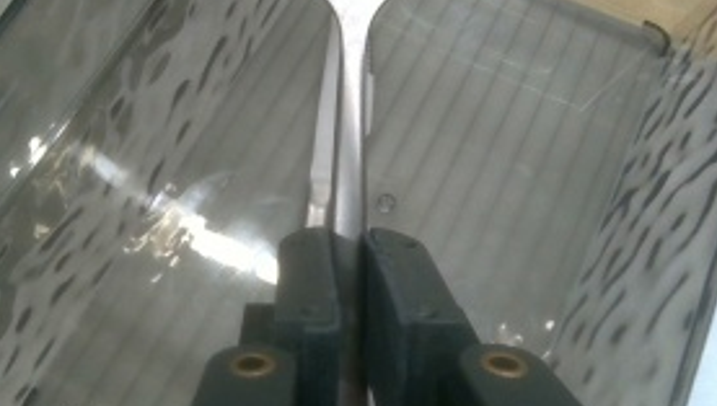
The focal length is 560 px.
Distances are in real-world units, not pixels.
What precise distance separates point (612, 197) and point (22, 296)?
20.4 cm

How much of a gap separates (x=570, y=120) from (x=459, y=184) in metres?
0.055

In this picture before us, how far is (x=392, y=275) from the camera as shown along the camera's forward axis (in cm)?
8.4

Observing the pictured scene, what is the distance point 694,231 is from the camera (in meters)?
0.157

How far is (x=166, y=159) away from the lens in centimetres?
18.7

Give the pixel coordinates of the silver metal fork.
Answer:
(350, 81)

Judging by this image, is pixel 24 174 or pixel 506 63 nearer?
pixel 24 174

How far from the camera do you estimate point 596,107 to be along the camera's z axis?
23.7 cm

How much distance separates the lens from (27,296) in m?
0.138

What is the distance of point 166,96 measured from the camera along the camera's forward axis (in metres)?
0.167

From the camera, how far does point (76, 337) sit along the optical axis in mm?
175

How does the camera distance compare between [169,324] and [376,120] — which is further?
[376,120]

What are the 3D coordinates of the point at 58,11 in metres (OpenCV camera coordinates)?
(-0.083, -0.053, 0.151)

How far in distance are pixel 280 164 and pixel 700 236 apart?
0.427ft

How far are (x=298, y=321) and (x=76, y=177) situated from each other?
0.094 meters

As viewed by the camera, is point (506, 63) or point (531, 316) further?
point (506, 63)

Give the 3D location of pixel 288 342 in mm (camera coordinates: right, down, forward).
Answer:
(-9, 18, 72)

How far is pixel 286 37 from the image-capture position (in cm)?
22.8
